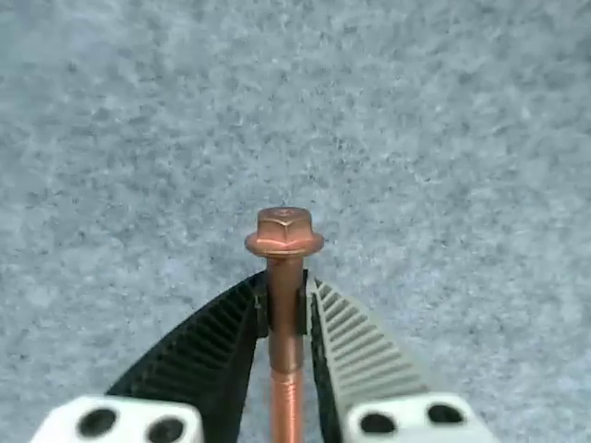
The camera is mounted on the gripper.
Point (124,52) is how far from the camera?
around 11.0 centimetres
The copper bolt at (284,242) and point (548,309): which is further from the camera?
point (548,309)
Would you say point (61,305) or point (96,140) is farther from the camera?
point (61,305)
By how much does the camera's distance to point (31,279) exceed its distance to point (395,347)?
around 4.3 centimetres
